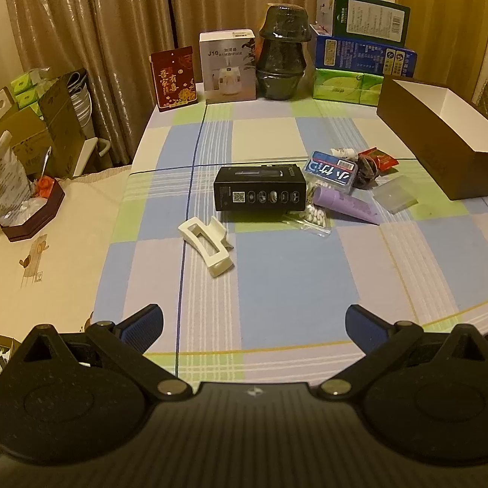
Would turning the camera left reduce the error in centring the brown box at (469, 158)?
no
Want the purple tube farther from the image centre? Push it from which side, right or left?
left
